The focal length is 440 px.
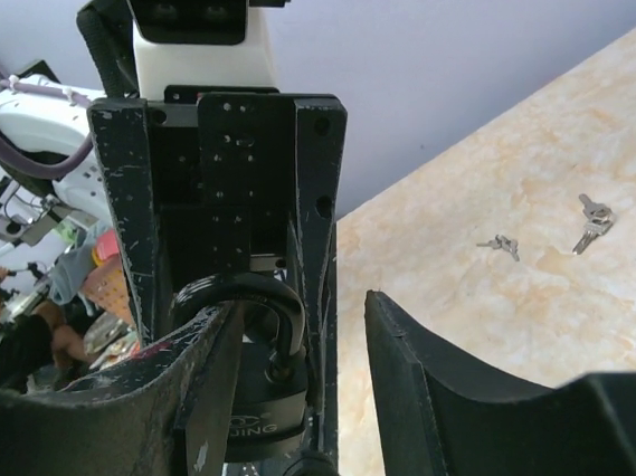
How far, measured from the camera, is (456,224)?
52.9 centimetres

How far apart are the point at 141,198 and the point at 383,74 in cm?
60.1

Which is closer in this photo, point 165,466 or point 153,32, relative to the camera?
point 165,466

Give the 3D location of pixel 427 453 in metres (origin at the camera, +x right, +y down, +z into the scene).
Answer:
(0.018, 0.036, 0.072)

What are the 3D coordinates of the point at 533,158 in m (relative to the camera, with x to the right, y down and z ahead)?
(0.259, -0.096, 0.522)

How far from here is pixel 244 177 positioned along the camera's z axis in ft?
0.64

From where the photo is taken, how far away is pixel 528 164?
0.52 meters

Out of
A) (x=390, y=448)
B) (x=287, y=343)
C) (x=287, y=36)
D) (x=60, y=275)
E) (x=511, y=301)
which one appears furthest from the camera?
(x=60, y=275)

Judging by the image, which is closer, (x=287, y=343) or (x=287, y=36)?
(x=287, y=343)

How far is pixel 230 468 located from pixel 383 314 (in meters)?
0.43

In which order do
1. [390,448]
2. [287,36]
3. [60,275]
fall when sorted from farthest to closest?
[60,275] > [287,36] > [390,448]

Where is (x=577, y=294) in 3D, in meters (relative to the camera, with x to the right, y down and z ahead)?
(0.212, 0.046, 0.355)

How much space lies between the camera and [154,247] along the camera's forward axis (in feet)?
0.56

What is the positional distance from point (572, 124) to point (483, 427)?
22.47 inches

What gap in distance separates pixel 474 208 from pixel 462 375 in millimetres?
484

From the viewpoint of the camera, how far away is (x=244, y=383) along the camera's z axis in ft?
0.51

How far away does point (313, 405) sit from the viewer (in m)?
0.17

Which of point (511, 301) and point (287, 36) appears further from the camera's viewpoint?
point (287, 36)

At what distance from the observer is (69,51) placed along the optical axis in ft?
2.23

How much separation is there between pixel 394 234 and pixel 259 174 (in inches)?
16.96

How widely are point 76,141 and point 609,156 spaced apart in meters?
0.51

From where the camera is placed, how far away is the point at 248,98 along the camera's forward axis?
181mm

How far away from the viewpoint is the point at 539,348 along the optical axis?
0.34 metres
